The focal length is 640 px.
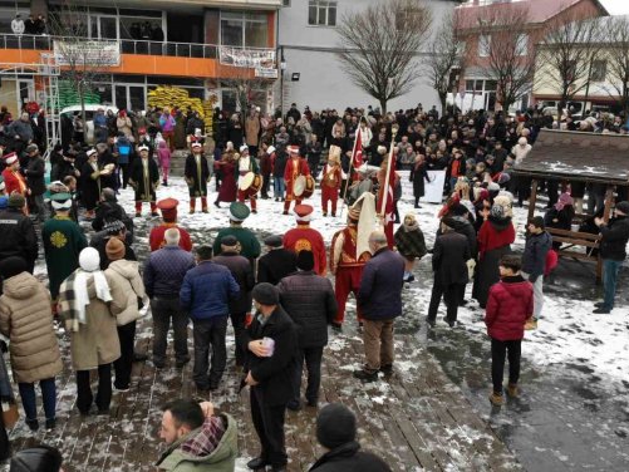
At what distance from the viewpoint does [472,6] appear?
137 feet

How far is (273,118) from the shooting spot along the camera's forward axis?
965 inches

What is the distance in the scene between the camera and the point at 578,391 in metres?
7.38

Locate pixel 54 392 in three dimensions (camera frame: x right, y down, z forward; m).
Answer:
(-2.39, 1.44, 5.99)

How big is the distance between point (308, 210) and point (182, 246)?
66.7 inches

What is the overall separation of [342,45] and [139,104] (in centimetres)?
1076

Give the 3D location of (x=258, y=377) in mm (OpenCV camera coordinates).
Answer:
(-446, 1118, 5106)

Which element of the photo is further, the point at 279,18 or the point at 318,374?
the point at 279,18

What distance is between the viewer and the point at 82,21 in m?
30.4

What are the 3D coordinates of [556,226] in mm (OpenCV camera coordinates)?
(4479, -174, 11784)

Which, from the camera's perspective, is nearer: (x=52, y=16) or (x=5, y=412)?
(x=5, y=412)

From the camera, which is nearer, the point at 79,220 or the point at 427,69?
the point at 79,220

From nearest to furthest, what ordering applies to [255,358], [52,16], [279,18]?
[255,358]
[52,16]
[279,18]

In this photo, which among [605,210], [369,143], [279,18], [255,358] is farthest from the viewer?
[279,18]

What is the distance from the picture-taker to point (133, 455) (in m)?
5.64

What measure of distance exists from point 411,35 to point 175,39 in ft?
43.8

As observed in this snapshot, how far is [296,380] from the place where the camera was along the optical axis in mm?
6276

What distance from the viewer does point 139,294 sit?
6.61 meters

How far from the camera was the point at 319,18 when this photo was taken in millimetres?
33441

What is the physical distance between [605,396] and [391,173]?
5.17 metres

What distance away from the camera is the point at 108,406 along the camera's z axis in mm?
6388

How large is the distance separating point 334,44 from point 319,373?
29449 mm

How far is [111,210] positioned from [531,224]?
6.02 meters
